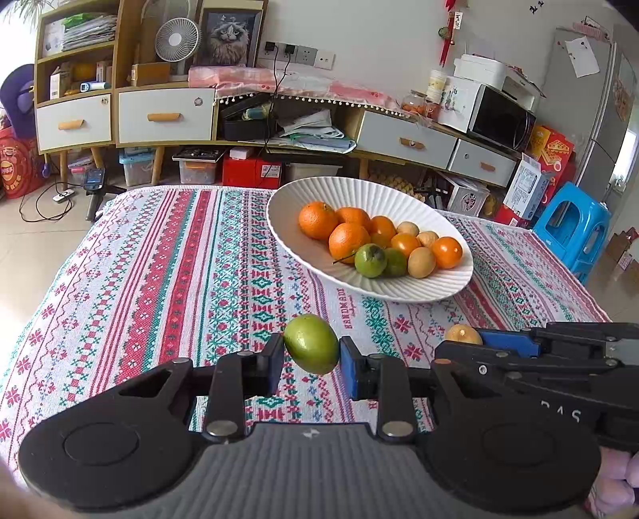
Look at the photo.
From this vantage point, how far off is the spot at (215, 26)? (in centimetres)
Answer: 70.8 cm.
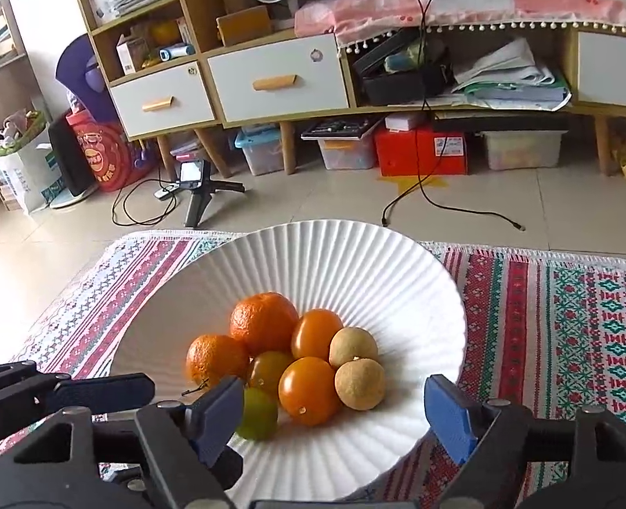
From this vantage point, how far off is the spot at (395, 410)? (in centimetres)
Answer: 14.3 cm.
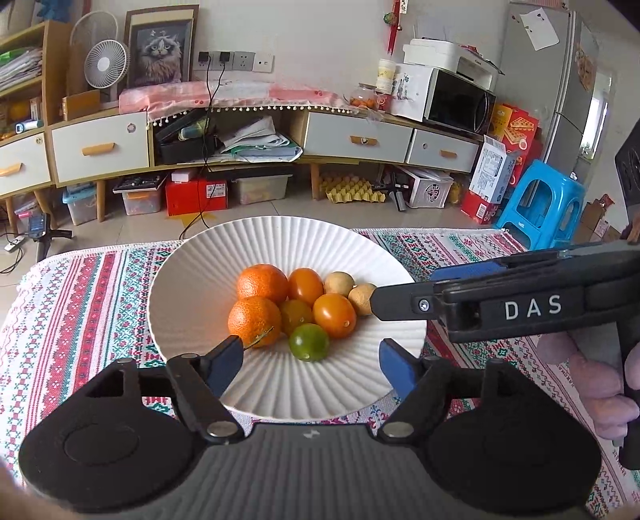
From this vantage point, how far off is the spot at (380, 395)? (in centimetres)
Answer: 13.5 cm.
